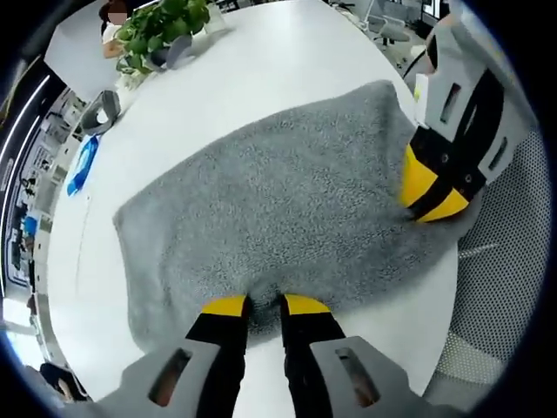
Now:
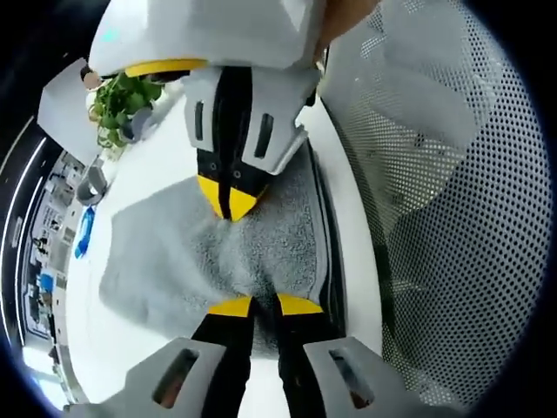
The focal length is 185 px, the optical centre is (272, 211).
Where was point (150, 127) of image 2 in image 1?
[186, 58]
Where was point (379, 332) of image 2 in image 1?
[455, 286]
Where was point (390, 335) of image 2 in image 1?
[459, 291]
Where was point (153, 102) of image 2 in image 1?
[192, 35]
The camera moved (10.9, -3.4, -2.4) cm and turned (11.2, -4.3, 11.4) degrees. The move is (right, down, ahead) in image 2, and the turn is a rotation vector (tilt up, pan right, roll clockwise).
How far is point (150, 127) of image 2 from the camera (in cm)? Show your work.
Same point in image 1: (186, 58)
Lens distortion: too large to triangulate
Depth ≈ 45.5 cm
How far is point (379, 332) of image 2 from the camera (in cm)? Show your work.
Same point in image 1: (455, 286)
Lens distortion: too large to triangulate
Depth ≈ 8.9 cm
